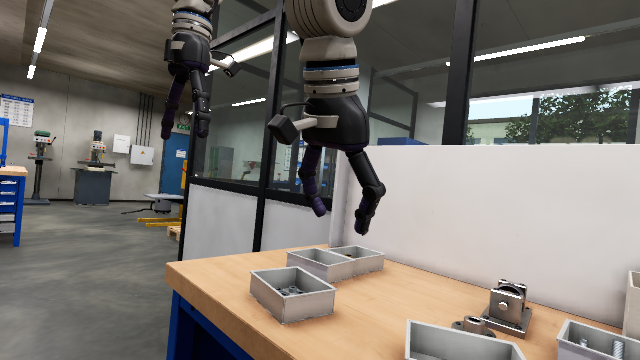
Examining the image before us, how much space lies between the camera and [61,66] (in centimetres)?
657.1

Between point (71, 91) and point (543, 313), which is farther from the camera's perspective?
point (71, 91)

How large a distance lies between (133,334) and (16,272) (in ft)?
5.872

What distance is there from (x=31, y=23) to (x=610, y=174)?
6580 mm

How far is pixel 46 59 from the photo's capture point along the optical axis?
6178 millimetres

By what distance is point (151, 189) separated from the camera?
8.695 meters

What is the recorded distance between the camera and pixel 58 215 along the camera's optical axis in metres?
5.625

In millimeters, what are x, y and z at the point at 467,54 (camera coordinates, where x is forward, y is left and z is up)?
(1016, -487, 414)

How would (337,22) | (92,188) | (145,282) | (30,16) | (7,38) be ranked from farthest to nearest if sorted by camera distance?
(92,188)
(7,38)
(30,16)
(145,282)
(337,22)

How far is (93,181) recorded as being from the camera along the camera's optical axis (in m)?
7.132

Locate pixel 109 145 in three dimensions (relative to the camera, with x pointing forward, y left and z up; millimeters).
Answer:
(7916, 5415, 888)

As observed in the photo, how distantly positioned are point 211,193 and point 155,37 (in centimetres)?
358.3

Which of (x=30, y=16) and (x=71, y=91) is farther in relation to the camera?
(x=71, y=91)

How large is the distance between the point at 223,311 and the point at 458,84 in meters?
0.971

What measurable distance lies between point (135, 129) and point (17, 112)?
2.274 metres

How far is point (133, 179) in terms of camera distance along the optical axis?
329.08 inches

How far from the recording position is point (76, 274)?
2.945m

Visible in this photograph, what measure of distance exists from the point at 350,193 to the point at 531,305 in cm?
67.1

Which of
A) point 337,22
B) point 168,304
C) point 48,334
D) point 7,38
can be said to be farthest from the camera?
point 7,38

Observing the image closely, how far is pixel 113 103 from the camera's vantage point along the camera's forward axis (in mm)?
7911

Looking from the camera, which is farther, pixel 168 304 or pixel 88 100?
pixel 88 100

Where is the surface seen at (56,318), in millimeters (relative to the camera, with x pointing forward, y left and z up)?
(2129, 1823, -958)

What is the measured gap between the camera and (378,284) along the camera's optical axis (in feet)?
2.679
